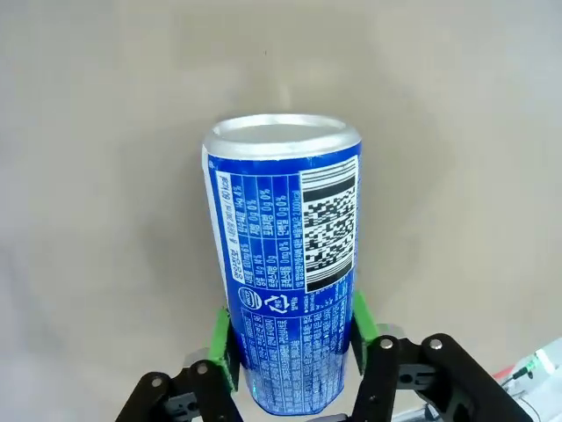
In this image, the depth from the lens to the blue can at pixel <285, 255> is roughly 9 cm.
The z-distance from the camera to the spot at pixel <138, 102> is 12 cm.
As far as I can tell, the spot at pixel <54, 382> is 20 cm from the camera.
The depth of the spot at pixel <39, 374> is 20 cm.
